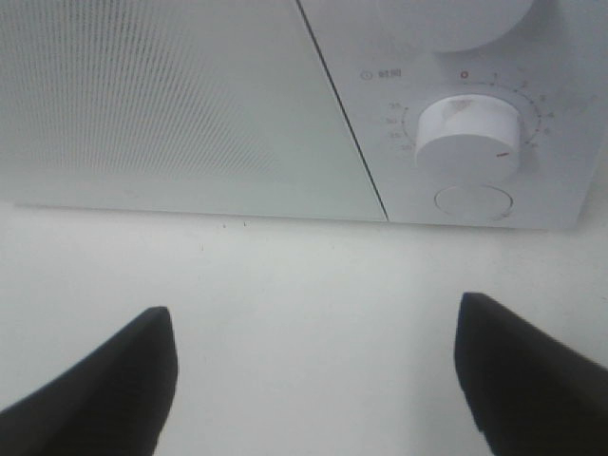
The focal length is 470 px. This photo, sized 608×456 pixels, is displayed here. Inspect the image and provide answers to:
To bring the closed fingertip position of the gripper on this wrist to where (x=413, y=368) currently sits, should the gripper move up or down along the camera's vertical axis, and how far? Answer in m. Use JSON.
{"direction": "down", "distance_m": 0.052}

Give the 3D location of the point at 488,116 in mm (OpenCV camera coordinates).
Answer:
(63, -32, 162)

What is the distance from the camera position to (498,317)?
0.11 meters

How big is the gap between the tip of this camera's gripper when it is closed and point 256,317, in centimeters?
17.6

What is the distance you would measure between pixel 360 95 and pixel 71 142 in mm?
176

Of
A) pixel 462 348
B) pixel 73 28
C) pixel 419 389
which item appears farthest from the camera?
pixel 419 389

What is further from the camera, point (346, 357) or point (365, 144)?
point (346, 357)

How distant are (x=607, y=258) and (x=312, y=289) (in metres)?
0.16

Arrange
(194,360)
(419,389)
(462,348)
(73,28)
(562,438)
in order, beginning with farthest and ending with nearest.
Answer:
(194,360) > (419,389) > (73,28) > (462,348) > (562,438)

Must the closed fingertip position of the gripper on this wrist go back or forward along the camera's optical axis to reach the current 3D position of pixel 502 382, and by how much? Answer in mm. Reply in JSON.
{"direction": "back", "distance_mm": 27}

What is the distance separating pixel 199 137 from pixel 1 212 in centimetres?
25.5

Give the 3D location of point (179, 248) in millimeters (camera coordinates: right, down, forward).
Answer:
(-87, 26, 330)

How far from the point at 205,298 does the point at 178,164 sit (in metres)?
0.09

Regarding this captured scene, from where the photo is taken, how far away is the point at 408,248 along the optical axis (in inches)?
11.22

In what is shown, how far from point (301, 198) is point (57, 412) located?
0.21m

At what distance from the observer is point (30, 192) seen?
35.7 centimetres

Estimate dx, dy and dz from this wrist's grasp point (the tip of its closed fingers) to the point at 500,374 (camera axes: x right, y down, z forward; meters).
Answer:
(0.038, 0.001, -0.026)

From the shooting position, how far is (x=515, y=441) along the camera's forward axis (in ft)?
0.29

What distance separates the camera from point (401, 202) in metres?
0.24

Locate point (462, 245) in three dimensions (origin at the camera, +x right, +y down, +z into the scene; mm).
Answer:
(92, 20, 277)

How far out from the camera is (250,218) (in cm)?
32.6

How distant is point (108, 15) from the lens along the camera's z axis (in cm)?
17.2

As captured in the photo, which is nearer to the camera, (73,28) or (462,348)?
(462,348)

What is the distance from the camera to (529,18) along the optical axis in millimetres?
132

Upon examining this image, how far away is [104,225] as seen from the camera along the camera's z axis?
358 millimetres

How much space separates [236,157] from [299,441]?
0.15 m
